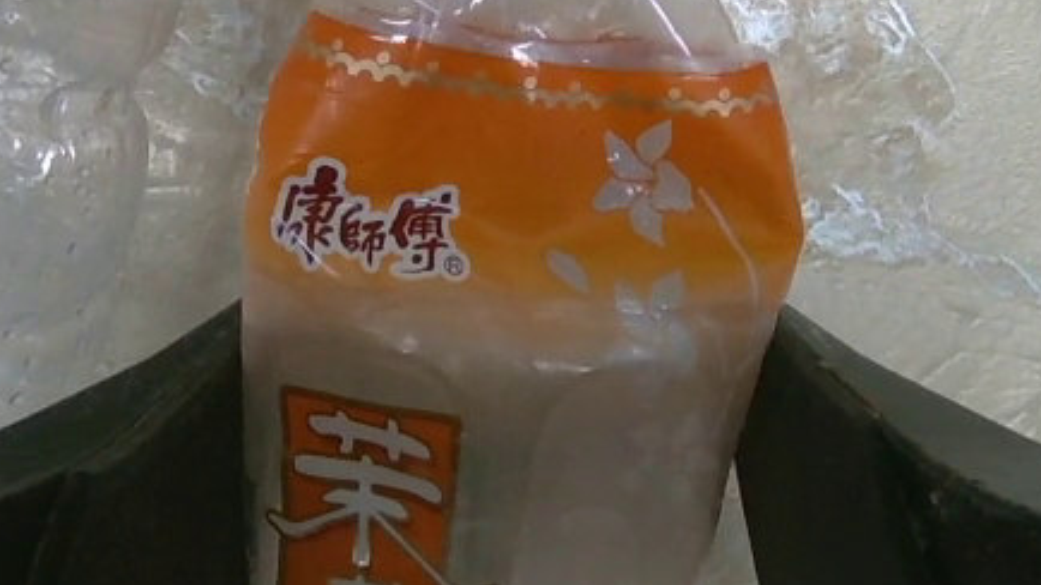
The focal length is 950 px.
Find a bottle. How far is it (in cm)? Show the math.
Pixel: (524, 219)
Endpoints: (253, 179), (792, 179)
Span in the image = 792 - 253 = 539 px
Actual span ≈ 5.7 cm
Distance = focal length · actual span / span in the image = 950 · 5.7 / 539 = 10.0 cm
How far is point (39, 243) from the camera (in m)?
0.15
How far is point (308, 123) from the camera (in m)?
0.09
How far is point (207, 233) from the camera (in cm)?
15.0
